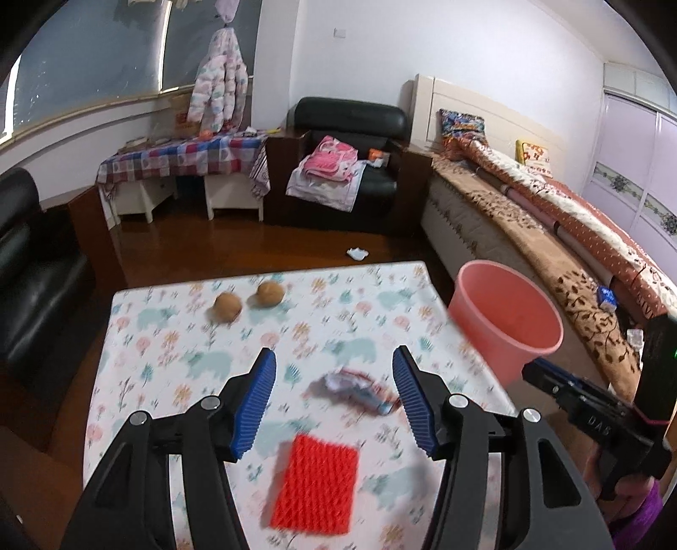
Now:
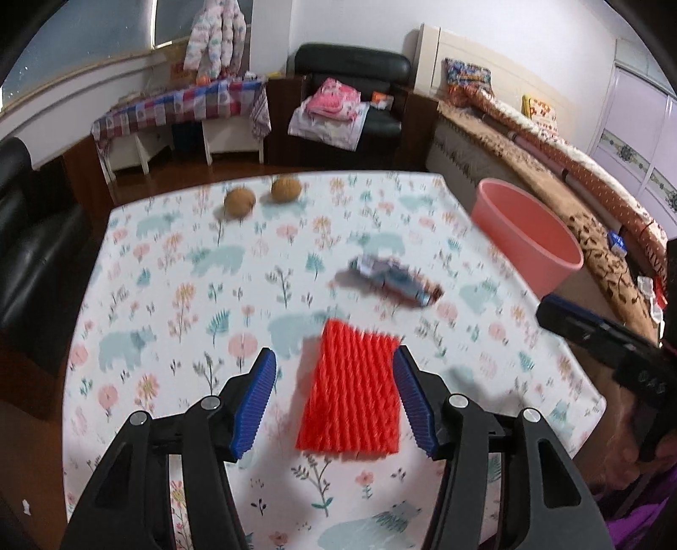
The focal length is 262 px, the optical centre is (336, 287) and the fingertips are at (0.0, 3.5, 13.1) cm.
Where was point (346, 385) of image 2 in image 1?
[308, 485]
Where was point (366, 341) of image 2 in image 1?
[327, 451]
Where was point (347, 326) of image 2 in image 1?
[312, 439]
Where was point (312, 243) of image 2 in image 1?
[291, 352]
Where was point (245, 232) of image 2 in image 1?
[232, 338]
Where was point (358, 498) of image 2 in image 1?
out of view
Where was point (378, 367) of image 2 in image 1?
[335, 473]
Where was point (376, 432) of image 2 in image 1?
[331, 519]
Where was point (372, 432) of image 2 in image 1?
[328, 519]
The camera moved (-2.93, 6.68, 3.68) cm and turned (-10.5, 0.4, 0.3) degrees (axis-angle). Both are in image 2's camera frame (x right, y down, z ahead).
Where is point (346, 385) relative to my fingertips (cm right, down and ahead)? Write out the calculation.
Match in image 1: (308, 485)
Lens distortion: too large to triangulate
Depth by eye ≈ 15.7 cm
Right of the camera ≈ 0.6 cm
Down from the camera ≈ 6.2 cm
Offset = (right, down, depth) − fingertips = (0.6, 6.2, 15.7) − (0.0, 3.5, 13.1) = (0.6, 2.7, 2.6) cm
Would closing now pinch that exact spot? no
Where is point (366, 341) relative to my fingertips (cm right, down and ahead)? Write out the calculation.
Match in image 1: (327, 451)
Lens distortion: too large to triangulate
Depth by eye ≈ 18.1 cm
Right of the camera = (x − centre x) × depth ÷ focal length = (366 − 336) × 18.1 ÷ 262 = 2.1 cm
Down from the camera = (y − centre y) × depth ÷ focal length = (341 − 287) × 18.1 ÷ 262 = 3.7 cm
Offset = (right, down, depth) − fingertips = (2.1, 3.7, 18.1) − (0.0, 3.5, 13.1) = (2.1, 0.2, 5.0) cm
Would closing now pinch that exact spot? no
